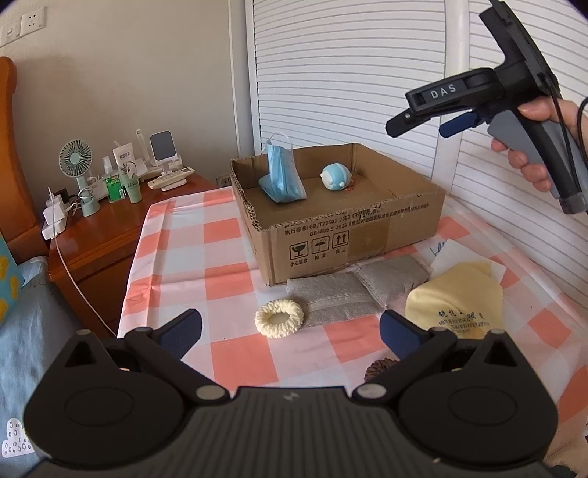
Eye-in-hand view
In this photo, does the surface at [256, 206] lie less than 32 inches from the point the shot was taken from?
yes
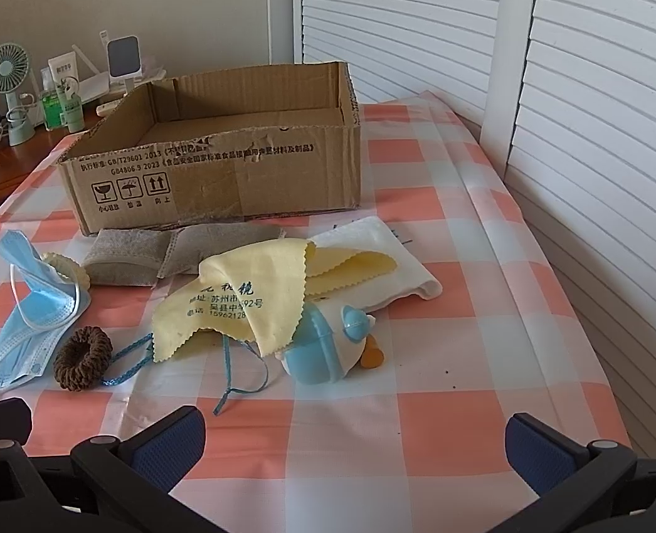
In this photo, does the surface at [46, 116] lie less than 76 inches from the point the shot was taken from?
yes
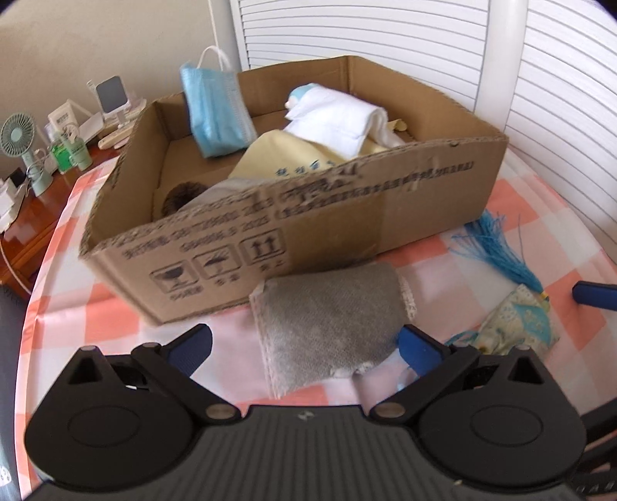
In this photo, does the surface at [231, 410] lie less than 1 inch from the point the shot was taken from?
no
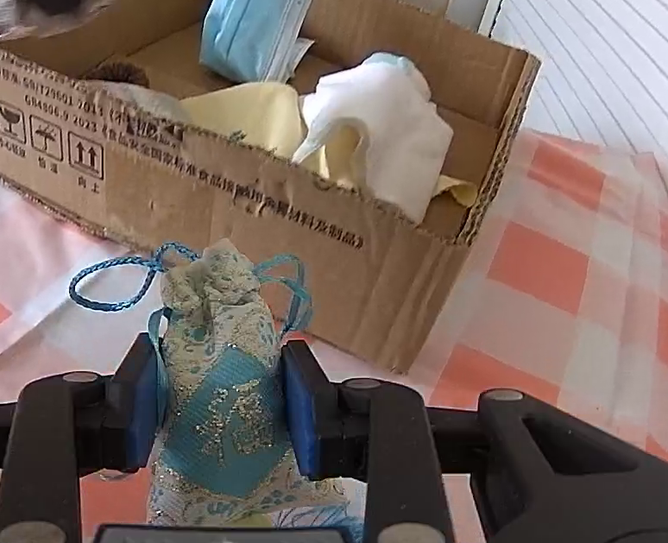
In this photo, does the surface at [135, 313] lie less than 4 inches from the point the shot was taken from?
no
